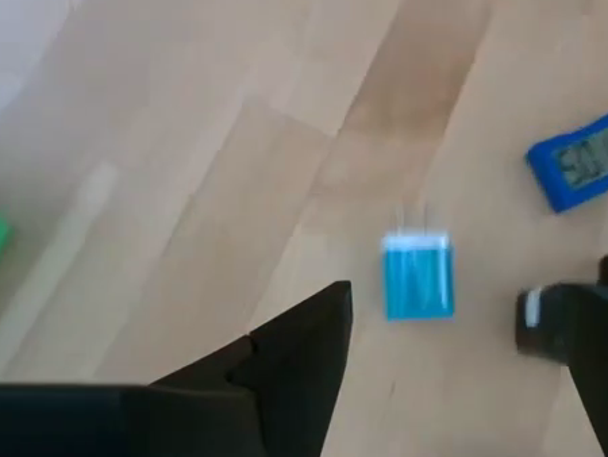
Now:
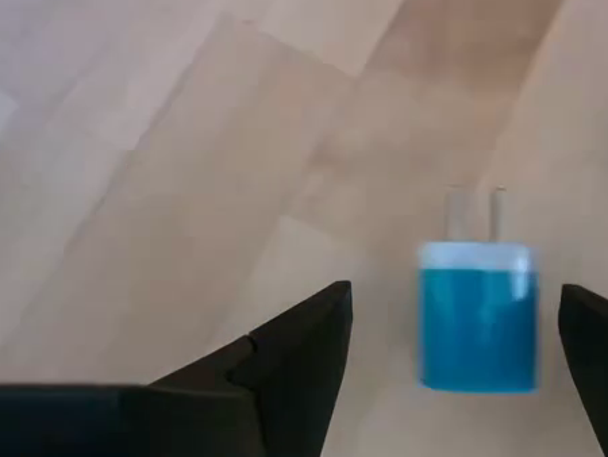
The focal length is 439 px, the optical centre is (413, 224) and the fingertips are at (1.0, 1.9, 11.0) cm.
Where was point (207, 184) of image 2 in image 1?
[244, 212]
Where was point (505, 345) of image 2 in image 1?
[435, 292]
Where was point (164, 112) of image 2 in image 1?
[212, 168]
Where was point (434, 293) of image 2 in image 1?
[390, 266]
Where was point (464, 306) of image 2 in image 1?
[409, 272]
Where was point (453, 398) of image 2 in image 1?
[404, 327]
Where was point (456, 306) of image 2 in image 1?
[403, 272]
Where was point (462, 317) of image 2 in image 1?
[408, 278]
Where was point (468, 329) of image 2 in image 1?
[412, 285]
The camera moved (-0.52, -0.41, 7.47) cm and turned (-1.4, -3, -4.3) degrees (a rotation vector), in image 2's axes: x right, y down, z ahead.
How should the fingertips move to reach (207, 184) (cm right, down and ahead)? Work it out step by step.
Same point in image 1: (244, 212)
Lens distortion: small
Corrected for the turn = (244, 212) rotated by (1.4, 3, 4.3) degrees = (271, 190)
Disparity in x = 271 − 207 = 64 px
Pixels from centre = 271 − 413 = -142 px
Depth = (focal length × move right − pixels from centre × move ahead) ÷ disparity = (439 × (-0.52) − (-142) × 7.47) ÷ 64 = (-228.28 − (-1060.74)) ÷ 64 = 832.46 ÷ 64 = 13.0 cm
Right of the camera = (x − centre x) × depth ÷ focal length = (207 − 413) × 13.0 ÷ 439 = -6.1 cm
Down from the camera = (y − centre y) × depth ÷ focal length = (184 − 224) × 13.0 ÷ 439 = -1.2 cm
From the fingertips = (right, down, depth) − fingertips = (-6.1, -1.2, 13.0) − (1.0, 1.9, 11.0) = (-7.1, -3.1, 2.0) cm
Between the fingers? no
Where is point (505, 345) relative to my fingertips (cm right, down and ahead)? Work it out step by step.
Same point in image 1: (435, 292)
Lens distortion: small
Corrected for the turn = (435, 292) rotated by (1.4, 3, 4.3) degrees = (453, 284)
Disparity in y = 284 − 345 = -61 px
Pixels from centre = 284 − 224 = 60 px
Depth = (focal length × move down − pixels from centre × move ahead) ÷ disparity = (439 × (-0.41) − 60 × 7.47) ÷ (-61) = (-179.99 − 448.2) ÷ (-61) = -628.19 ÷ (-61) = 10.3 cm
Right of the camera = (x − centre x) × depth ÷ focal length = (505 − 413) × 10.3 ÷ 439 = 2.2 cm
Down from the camera = (y − centre y) × depth ÷ focal length = (345 − 224) × 10.3 ÷ 439 = 2.8 cm
From the fingertips = (right, down, depth) − fingertips = (2.2, 2.8, 10.3) − (1.0, 1.9, 11.0) = (1.2, 0.9, -0.7) cm
Between the fingers? yes
